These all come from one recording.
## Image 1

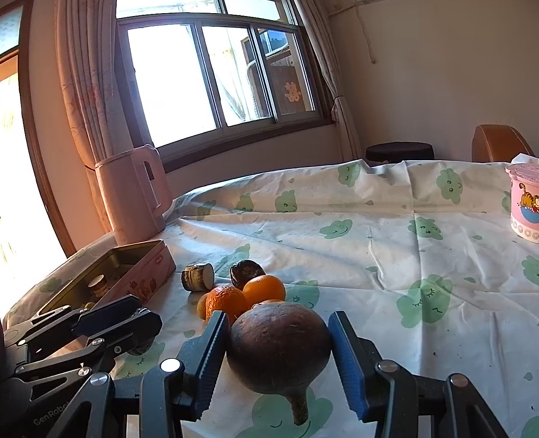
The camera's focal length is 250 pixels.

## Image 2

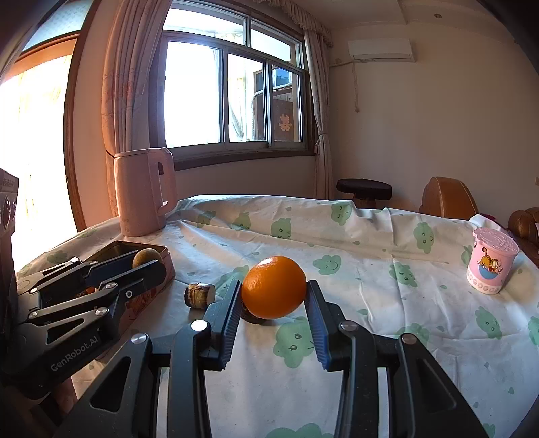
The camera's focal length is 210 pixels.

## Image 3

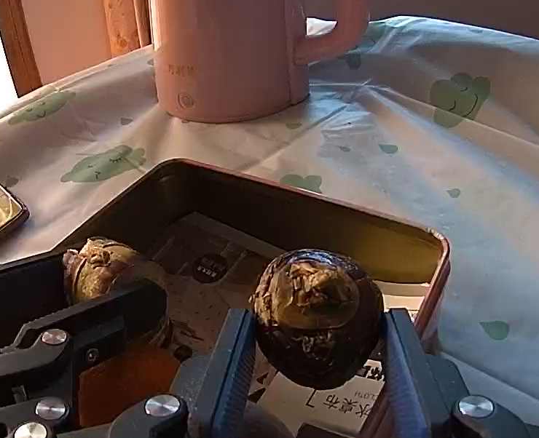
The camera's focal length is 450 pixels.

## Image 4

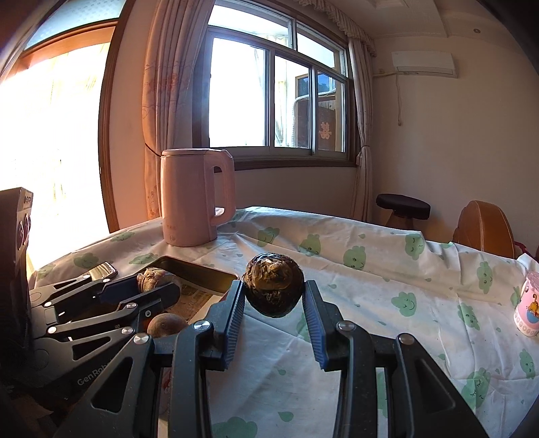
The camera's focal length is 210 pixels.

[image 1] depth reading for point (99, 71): 84.5 cm.
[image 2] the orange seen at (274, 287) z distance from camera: 10.7 cm.
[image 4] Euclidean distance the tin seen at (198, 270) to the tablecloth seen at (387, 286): 30.1 cm.
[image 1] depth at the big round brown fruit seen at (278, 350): 8.7 cm.
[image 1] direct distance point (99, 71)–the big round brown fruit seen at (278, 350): 135.6 cm.
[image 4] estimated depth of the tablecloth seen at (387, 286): 29.7 cm.
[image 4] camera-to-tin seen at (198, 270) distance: 28.8 cm.
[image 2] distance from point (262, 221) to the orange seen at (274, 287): 32.9 cm.
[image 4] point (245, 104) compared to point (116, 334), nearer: Point (116, 334).
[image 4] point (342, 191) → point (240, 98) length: 139.6 cm.
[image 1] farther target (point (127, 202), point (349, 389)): Point (127, 202).
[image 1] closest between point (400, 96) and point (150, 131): Point (150, 131).
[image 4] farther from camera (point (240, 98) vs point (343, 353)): Point (240, 98).
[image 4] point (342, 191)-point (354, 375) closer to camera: Point (354, 375).
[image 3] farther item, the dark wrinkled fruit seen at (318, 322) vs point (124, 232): Point (124, 232).
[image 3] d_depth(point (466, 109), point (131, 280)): 15.7 cm.
